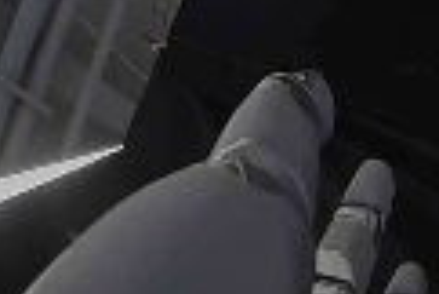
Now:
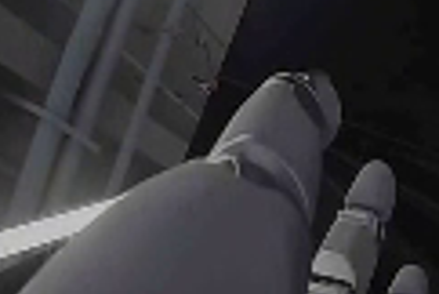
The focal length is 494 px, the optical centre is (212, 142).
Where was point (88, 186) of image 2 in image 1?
[42, 150]
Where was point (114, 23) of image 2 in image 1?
out of view
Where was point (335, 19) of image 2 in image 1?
out of view
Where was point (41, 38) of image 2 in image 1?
out of view
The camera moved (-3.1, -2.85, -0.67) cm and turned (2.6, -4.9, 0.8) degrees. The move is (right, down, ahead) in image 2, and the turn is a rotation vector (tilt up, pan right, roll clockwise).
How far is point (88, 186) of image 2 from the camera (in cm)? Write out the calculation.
In image 1: (42, 150)
Lens distortion: too large to triangulate
Estimated depth ≈ 298.3 cm
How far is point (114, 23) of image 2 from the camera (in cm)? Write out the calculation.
In image 1: out of view, so can't triangulate
Estimated depth ≈ 276.6 cm
